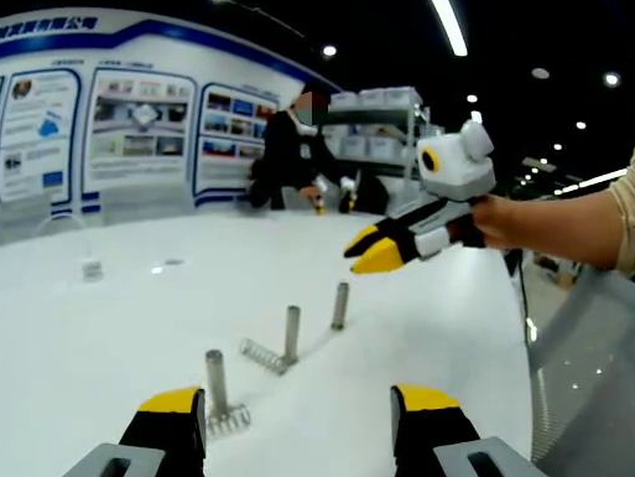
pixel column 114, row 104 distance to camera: 139 centimetres.
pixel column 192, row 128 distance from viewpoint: 202 centimetres.
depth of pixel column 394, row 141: 258 centimetres.
